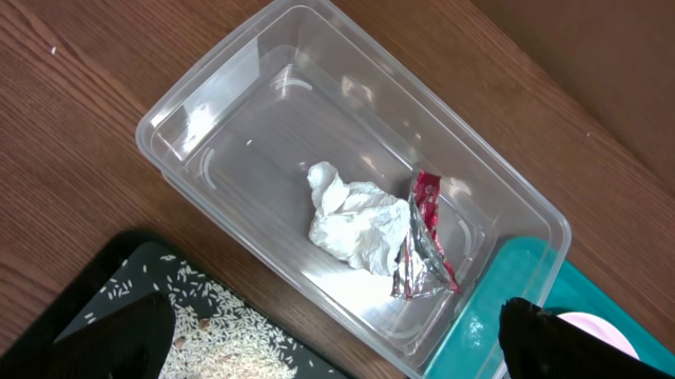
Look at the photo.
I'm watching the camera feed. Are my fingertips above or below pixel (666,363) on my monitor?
above

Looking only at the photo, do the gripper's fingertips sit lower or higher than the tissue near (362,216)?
lower

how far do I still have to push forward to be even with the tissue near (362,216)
20 cm

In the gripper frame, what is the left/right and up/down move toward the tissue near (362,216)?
right: 2 cm, down: 9 cm

